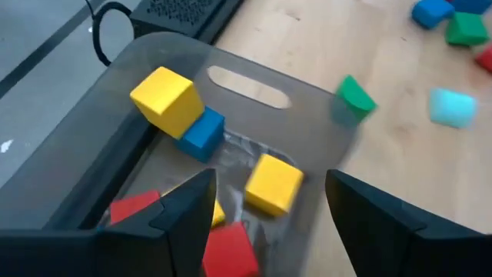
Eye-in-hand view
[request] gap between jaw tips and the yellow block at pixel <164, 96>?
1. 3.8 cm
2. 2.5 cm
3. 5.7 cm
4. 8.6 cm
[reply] 4.
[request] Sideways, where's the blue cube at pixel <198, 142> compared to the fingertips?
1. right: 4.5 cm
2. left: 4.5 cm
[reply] 2.
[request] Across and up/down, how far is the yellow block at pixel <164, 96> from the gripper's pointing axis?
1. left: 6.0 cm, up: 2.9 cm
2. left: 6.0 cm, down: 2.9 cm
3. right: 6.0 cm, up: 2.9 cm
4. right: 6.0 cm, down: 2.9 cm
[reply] 1.
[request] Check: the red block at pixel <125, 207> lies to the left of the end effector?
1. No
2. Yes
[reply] 2.
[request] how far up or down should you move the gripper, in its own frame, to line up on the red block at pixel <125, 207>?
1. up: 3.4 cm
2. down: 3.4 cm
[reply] 2.
